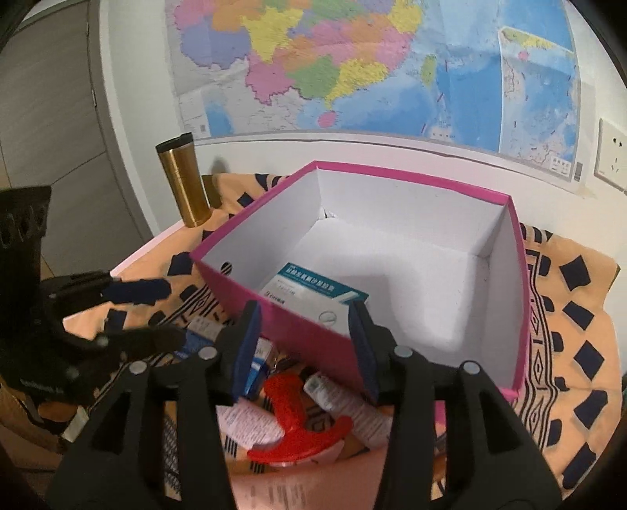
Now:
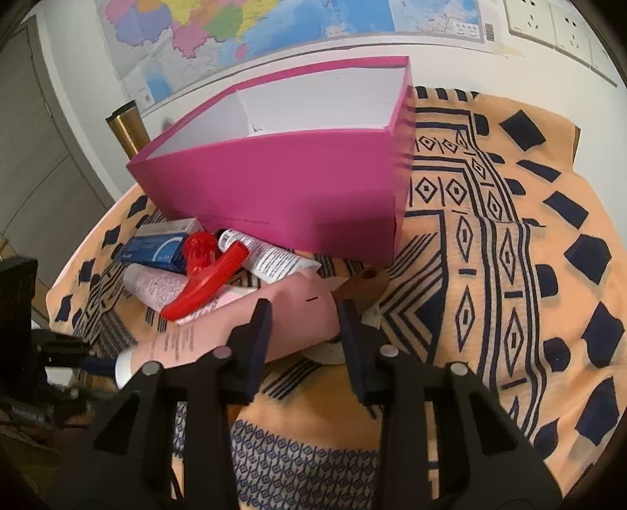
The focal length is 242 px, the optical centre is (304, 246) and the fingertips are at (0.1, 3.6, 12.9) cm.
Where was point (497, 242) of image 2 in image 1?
[532, 406]
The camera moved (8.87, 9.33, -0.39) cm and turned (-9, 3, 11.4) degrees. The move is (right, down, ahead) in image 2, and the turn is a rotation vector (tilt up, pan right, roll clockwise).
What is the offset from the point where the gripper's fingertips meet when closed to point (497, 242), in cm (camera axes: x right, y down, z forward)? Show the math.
Match in image 1: (532, 406)
Lens distortion: too large to triangulate
Depth by eye ≈ 14.3 cm
Right of the camera ≈ 15.1 cm
Down from the camera ≈ -0.3 cm
Offset = (right, down, depth) − fingertips = (15.1, -0.3, 14.3) − (0.1, 3.6, 12.9) = (15.0, -3.9, 1.4) cm
Between the fingers? no
